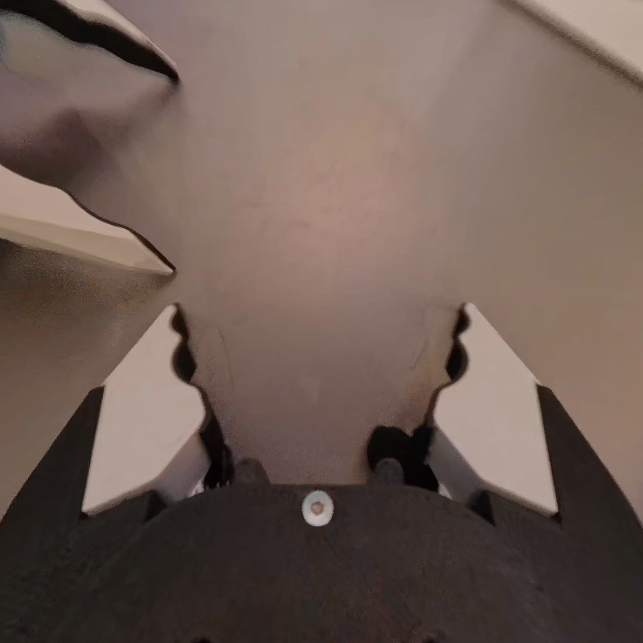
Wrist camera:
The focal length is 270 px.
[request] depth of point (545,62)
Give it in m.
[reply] 0.17
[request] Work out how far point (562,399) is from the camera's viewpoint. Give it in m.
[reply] 0.14
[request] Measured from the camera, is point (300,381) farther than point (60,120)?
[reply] no
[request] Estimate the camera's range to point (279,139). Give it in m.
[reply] 0.16
